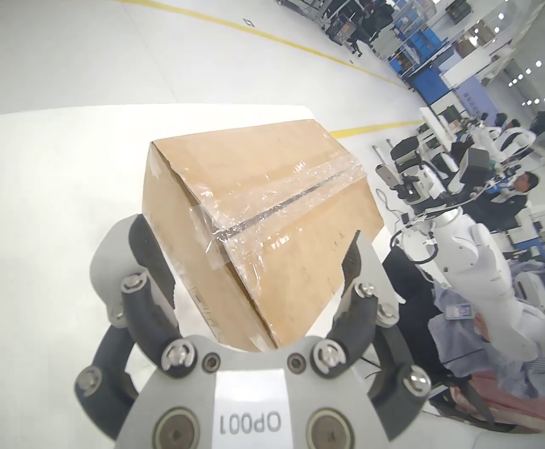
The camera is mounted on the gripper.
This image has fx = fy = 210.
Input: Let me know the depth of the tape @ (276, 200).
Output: 22.1 centimeters
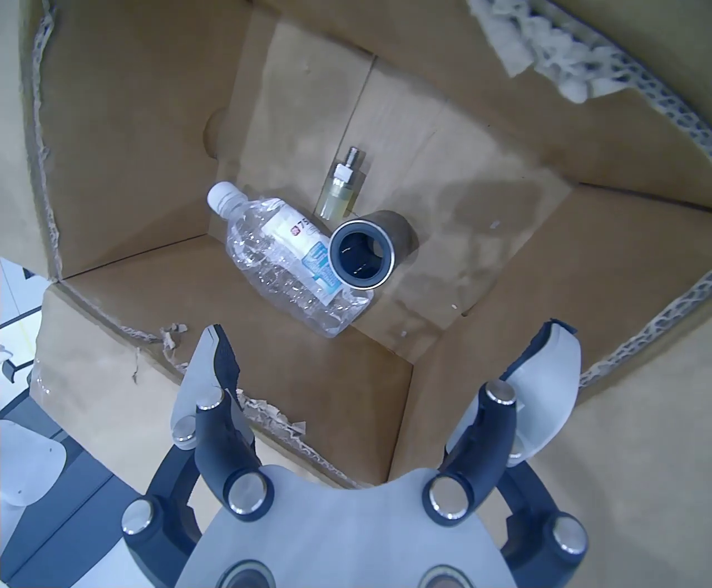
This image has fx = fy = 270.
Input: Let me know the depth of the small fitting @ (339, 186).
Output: 24.3 centimeters
